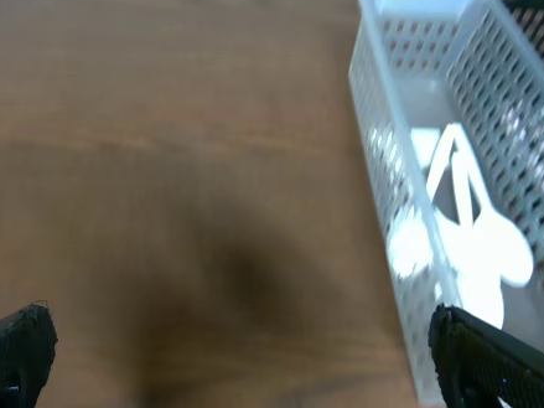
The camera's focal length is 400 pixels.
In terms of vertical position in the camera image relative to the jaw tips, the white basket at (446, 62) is further up.
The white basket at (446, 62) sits 41.9 centimeters from the gripper's fingertips.
